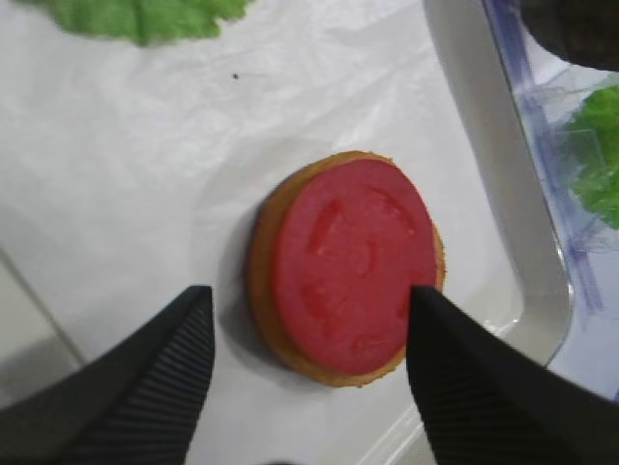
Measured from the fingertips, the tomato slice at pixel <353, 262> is 6 cm away.
